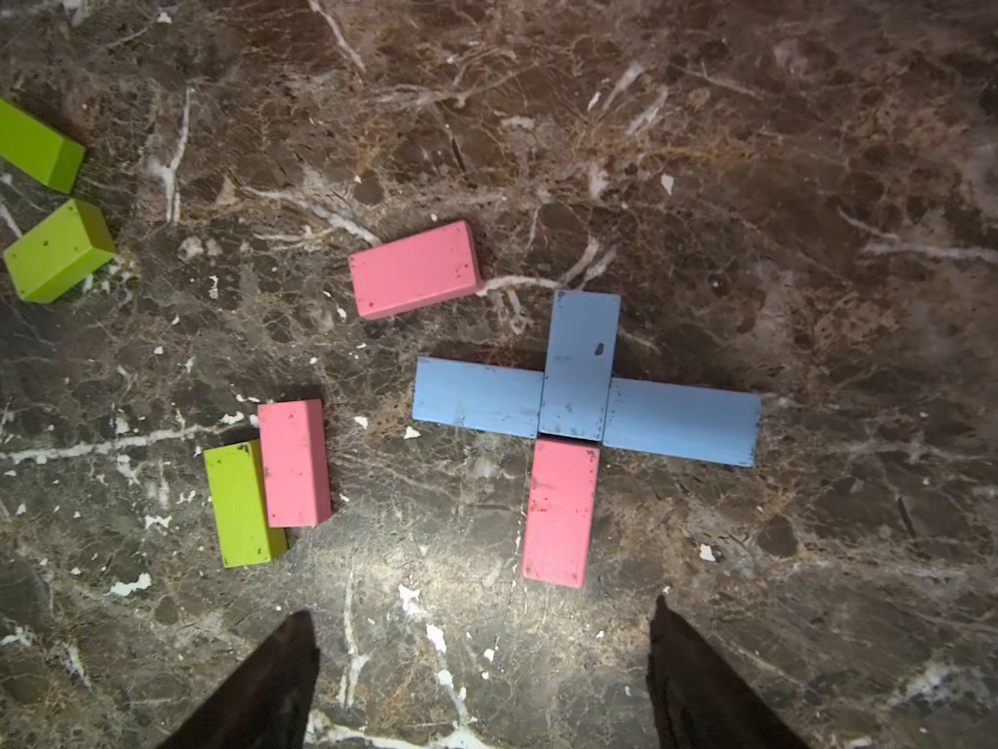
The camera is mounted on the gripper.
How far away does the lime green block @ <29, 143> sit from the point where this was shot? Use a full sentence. From the viewpoint of this photo, the lime green block @ <29, 143> is 24.4 cm away.
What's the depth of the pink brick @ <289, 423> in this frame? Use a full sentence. The range from the camera to the pink brick @ <289, 423> is 21.6 cm.
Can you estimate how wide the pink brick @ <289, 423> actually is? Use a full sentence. The estimated width of the pink brick @ <289, 423> is 3.2 cm.
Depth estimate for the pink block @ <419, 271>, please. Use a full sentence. The pink block @ <419, 271> is at a depth of 20.0 cm.
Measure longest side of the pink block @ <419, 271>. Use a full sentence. Tip to tip, the pink block @ <419, 271> measures about 6.1 cm.
